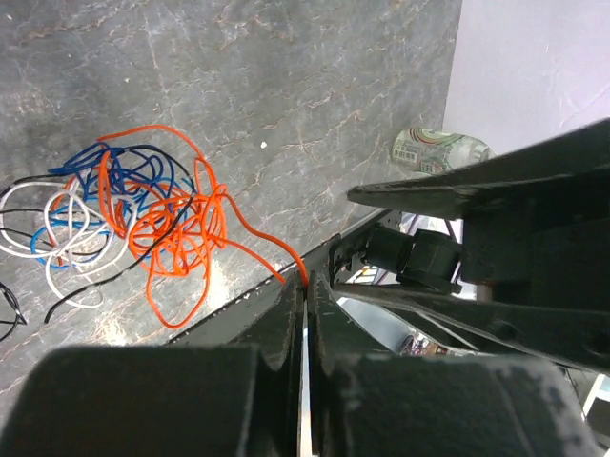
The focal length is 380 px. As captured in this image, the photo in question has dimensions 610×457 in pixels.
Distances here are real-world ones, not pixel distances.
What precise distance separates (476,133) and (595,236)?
610 mm

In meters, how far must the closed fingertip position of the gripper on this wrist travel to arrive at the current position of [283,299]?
0.04

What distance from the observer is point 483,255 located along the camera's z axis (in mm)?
207

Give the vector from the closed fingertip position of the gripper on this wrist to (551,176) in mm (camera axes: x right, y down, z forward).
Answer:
(105, -42, 9)

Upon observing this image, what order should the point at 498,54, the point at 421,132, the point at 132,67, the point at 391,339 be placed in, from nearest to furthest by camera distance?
the point at 132,67, the point at 421,132, the point at 498,54, the point at 391,339

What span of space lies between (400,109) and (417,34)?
10.3cm

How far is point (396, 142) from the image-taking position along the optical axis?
556mm

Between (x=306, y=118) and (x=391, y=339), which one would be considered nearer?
(x=306, y=118)

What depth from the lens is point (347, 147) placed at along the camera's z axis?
46.6 cm

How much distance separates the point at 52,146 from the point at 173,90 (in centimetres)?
8.8

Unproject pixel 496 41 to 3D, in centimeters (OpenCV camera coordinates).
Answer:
(31.5, -32.1, 63.0)

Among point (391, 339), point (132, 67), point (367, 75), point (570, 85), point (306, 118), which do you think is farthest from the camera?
point (391, 339)

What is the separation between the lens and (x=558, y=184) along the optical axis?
0.16m

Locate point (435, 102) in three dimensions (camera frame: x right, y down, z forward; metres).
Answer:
(0.213, -0.218, 0.639)

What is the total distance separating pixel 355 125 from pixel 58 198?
0.34 m

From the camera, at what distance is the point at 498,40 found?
0.63 meters

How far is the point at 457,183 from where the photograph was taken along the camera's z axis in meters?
0.18

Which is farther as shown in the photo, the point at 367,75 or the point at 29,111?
the point at 367,75

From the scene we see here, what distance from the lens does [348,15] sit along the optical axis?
0.39 meters

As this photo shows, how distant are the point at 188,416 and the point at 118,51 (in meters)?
0.26

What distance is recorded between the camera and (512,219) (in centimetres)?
19.3

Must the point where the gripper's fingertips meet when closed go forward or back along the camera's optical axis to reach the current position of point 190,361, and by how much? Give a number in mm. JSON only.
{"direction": "back", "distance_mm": 116}

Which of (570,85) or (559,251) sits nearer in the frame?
(559,251)

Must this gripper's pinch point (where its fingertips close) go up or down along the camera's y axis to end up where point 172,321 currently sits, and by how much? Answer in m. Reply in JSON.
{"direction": "down", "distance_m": 0.062}

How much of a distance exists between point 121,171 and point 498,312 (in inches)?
8.90

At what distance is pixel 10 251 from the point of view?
0.22 m

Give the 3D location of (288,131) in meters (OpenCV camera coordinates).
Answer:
(-0.023, -0.097, 0.373)
